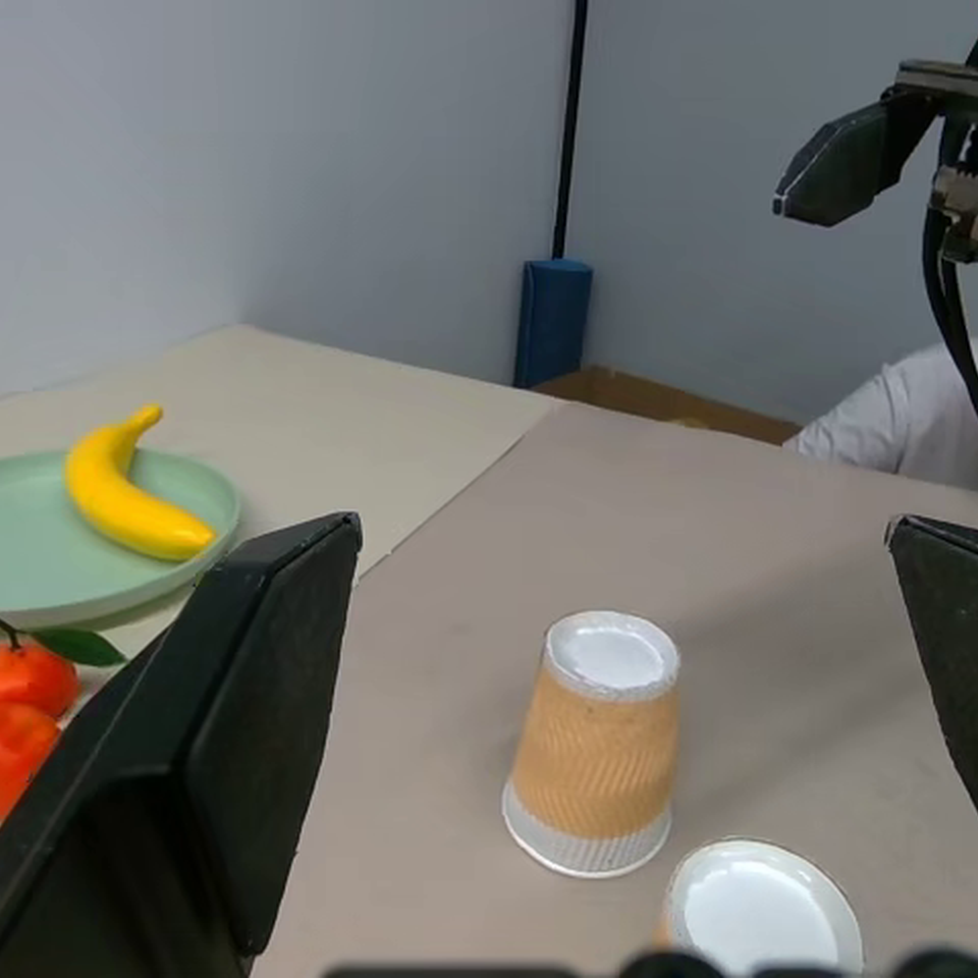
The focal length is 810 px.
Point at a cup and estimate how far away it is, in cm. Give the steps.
Position in the image: (587, 793)
Endpoints: (579, 877), (605, 611)
Size in the image = √((605 − 579)² + (877 − 611)²) = 267 px
True size ≈ 10.2 cm
Depth = focal length × true size / size in the image = 810 × 10.2 / 267 = 30.9 cm
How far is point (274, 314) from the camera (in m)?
0.97
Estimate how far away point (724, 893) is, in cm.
21.6
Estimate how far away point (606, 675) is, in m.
0.29
